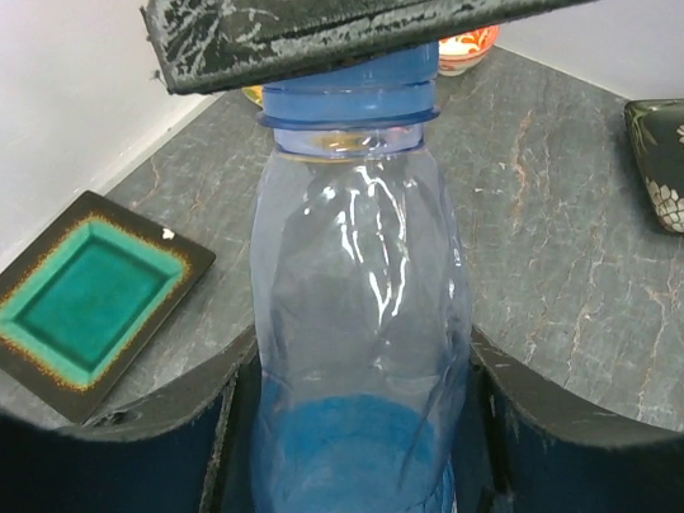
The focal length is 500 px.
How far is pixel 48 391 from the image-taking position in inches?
19.40

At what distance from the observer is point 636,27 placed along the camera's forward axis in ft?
1.954

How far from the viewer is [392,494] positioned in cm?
8.9

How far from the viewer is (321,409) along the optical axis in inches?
3.53

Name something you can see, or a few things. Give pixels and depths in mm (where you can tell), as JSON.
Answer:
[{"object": "blue neck ring", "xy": [349, 97]}, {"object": "blue-tinted bottle", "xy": [358, 335], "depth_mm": 88}]

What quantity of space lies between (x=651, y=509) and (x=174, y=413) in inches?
2.56

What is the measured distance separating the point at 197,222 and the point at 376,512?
54.6cm

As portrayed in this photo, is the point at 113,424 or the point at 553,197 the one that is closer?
the point at 113,424

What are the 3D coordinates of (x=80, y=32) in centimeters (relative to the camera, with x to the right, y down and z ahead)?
(-28.3, -24.3, 55.3)

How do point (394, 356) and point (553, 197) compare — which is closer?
point (394, 356)

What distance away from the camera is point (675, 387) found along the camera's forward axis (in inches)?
17.19

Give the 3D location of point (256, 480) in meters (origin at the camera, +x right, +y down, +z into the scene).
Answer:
(-0.017, 0.046, 0.102)

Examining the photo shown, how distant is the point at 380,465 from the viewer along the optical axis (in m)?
0.088

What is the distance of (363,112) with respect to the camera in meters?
0.084

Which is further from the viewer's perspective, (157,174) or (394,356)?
(157,174)

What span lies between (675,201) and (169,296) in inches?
21.98

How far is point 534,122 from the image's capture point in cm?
61.4

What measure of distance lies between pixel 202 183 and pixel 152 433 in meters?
0.594
